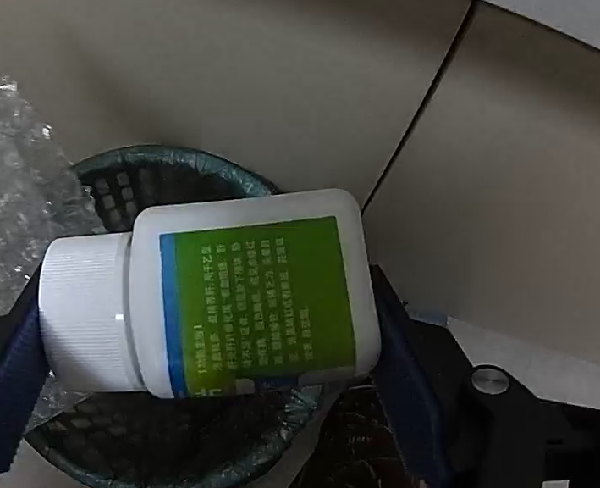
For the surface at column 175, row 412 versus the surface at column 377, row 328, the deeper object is the surface at column 175, row 412.
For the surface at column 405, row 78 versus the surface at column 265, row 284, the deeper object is the surface at column 405, row 78.
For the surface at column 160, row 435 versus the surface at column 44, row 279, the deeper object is the surface at column 160, row 435.
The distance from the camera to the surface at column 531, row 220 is 274 millimeters.
